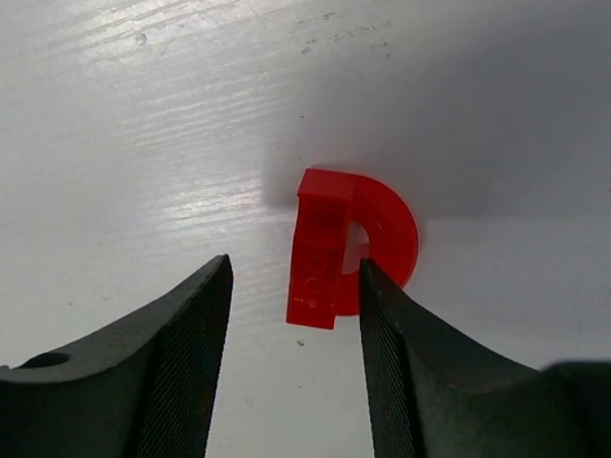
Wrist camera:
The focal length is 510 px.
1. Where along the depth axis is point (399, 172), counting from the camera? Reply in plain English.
The camera is separated from point (399, 172) by 15.5 cm.
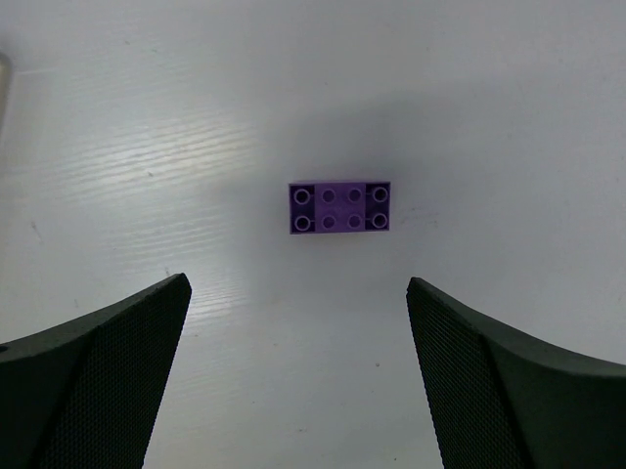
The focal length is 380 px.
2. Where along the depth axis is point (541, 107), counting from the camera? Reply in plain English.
The camera is separated from point (541, 107) by 24.7 cm.
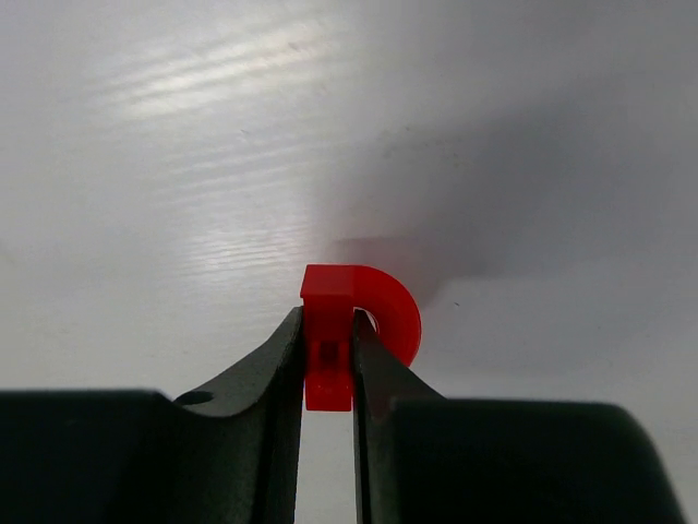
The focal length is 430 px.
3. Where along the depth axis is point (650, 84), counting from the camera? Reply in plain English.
The camera is separated from point (650, 84) by 12.4 cm.
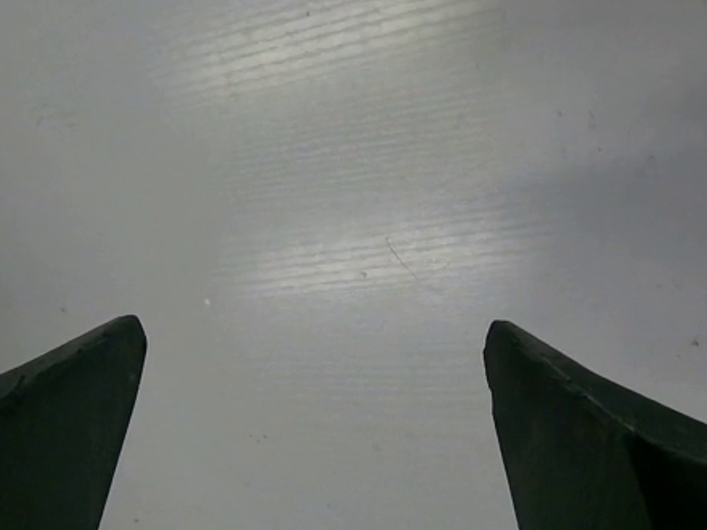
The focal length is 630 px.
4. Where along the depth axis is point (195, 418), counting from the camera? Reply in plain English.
The camera is separated from point (195, 418) by 34.8 cm.
